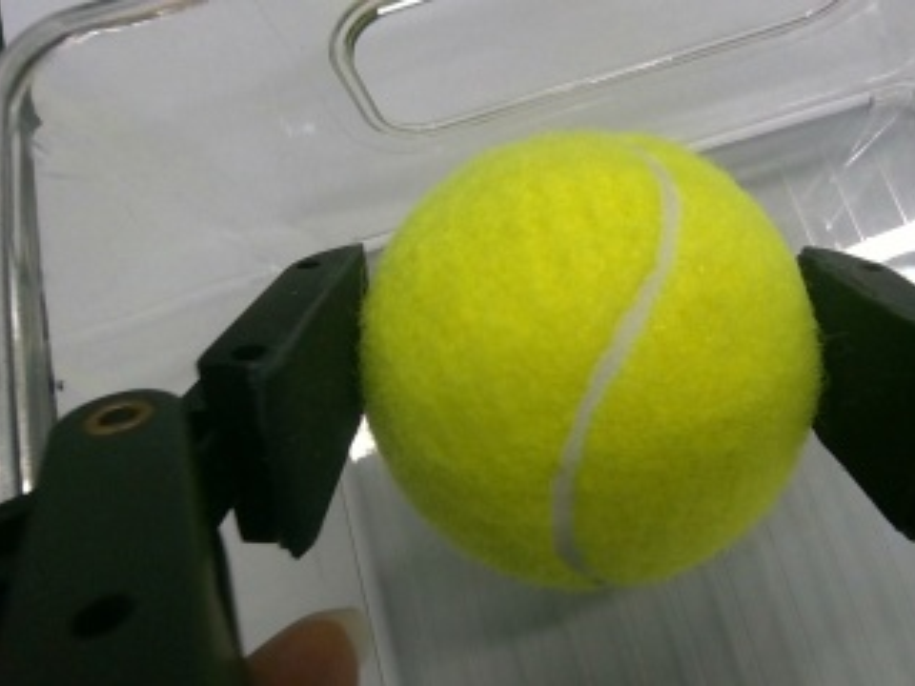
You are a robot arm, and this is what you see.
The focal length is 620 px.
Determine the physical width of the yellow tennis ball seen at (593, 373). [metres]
Around 0.068 metres, I'd say.
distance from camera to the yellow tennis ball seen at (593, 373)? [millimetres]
Approximately 77 millimetres.
